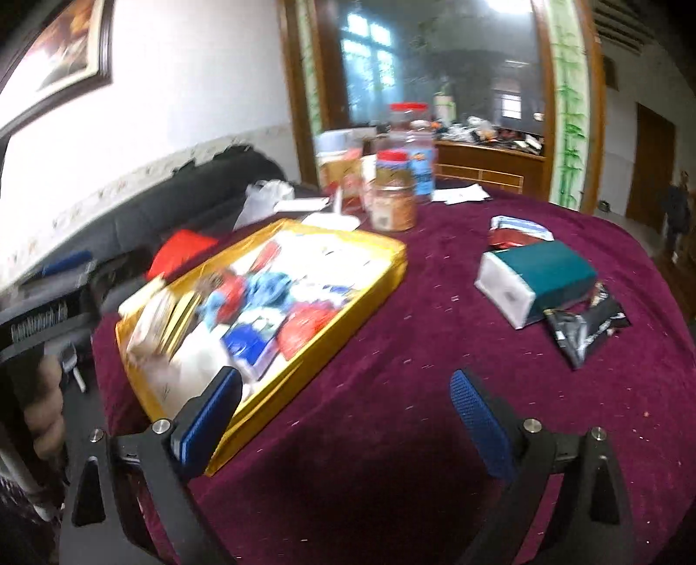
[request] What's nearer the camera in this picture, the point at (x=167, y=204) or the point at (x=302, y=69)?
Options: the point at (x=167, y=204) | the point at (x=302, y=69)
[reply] the point at (x=167, y=204)
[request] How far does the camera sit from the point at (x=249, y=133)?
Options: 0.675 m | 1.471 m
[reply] 1.471 m
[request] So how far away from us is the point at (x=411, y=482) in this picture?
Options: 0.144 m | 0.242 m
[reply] 0.144 m
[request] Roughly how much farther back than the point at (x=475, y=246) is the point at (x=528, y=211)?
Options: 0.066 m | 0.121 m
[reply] 0.121 m
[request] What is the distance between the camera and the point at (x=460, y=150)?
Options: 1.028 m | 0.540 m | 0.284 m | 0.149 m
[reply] 1.028 m
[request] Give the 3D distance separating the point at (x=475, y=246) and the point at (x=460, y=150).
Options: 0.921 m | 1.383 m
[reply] 0.921 m
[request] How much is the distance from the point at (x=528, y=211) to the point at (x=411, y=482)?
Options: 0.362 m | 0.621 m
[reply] 0.621 m
